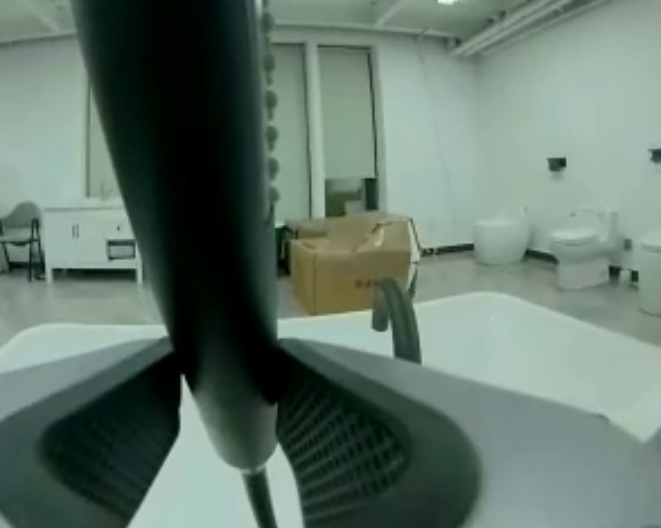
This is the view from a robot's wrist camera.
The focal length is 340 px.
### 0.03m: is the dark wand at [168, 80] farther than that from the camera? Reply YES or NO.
YES.

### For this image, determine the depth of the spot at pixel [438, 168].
Roughly 4.27m.

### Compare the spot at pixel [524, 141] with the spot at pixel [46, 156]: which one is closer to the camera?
The spot at pixel [46, 156].

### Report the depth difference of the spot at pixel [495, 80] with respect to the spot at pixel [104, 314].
Roughly 1.65m.

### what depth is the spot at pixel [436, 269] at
Roughly 3.84m.

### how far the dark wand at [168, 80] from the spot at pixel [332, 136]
Roughly 4.16m.

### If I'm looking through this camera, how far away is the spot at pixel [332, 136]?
Roughly 3.94m.

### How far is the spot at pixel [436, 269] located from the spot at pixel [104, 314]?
Roughly 3.23m.

